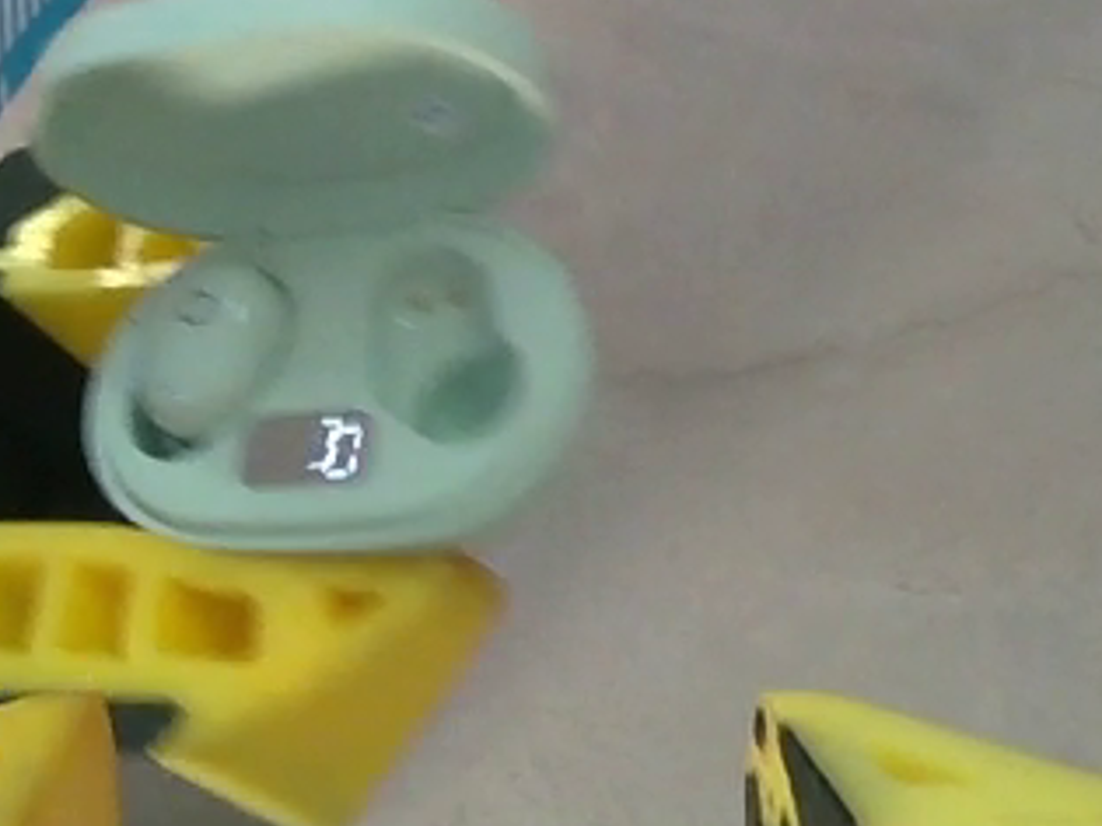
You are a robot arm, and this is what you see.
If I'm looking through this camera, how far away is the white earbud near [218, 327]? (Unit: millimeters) 157 mm
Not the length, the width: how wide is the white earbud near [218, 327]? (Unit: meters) 0.021 m
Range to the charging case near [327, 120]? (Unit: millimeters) 146 mm
